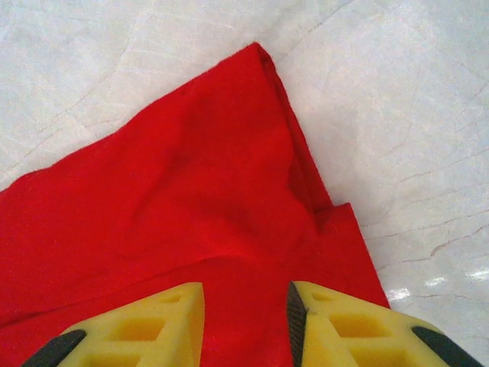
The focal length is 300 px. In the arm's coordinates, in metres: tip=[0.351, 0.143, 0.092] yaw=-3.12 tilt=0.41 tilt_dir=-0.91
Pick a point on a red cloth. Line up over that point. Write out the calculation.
Red cloth: at (204, 191)
Where the gripper would land: (280, 231)
Offset right in the picture ≈ -0.044 m
Offset up in the picture ≈ 0.021 m
Picture right, in the arm's axes = (cos(yaw), sin(yaw)) = (cos(-3.12), sin(-3.12)) = (-1.000, -0.022)
Picture up, in the arm's axes = (-sin(yaw), cos(yaw)) = (0.022, -1.000)
Move = offset right · picture right + offset up · picture up = -0.044 · (-1.000, -0.022) + 0.021 · (0.022, -1.000) = (0.044, -0.020) m
Target = tip + move = (0.351, 0.143) + (0.044, -0.020) = (0.395, 0.123) m
Distance to move = √(0.044² + (-0.020)²) = 0.048 m
Lined up before moving (within 0.02 m)? 0.048 ≥ 0.02, so no
